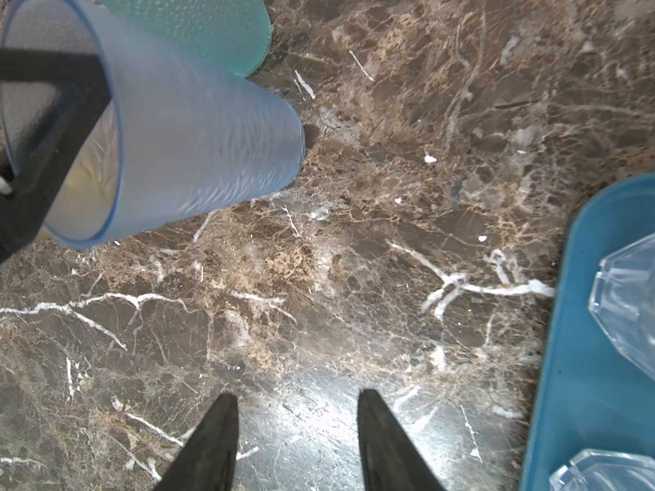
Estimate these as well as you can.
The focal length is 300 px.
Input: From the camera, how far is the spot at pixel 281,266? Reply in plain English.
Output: Along the camera's viewing axis, the spot at pixel 281,266 is 9.1 in out.
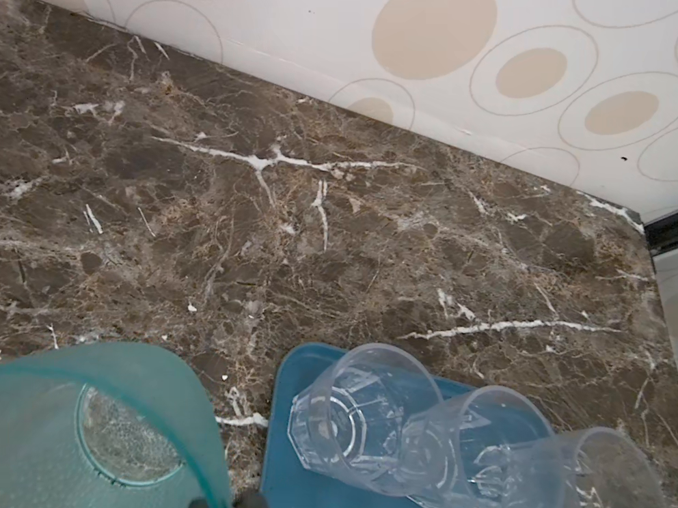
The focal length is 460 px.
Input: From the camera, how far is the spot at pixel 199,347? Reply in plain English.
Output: Along the camera's viewing axis, the spot at pixel 199,347 is 13.5 in out.
